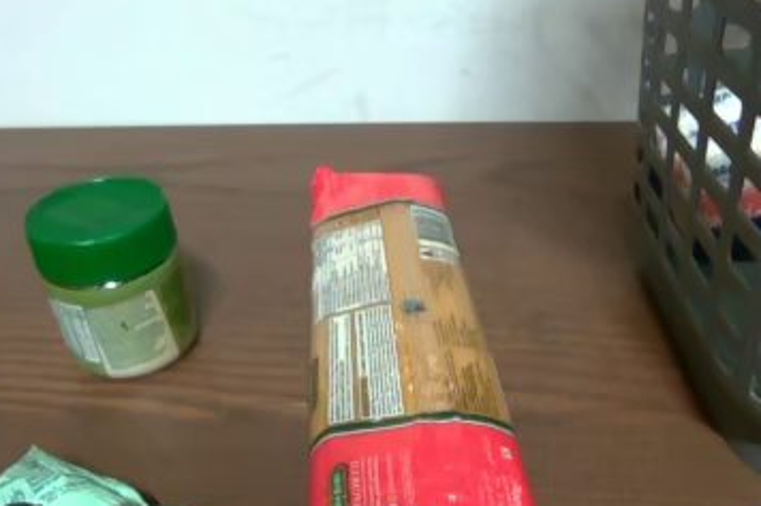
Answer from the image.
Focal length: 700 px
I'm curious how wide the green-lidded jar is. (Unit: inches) 2.4 inches
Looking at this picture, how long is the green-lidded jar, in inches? 3.9 inches
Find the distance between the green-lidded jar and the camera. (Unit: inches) 12.5 inches
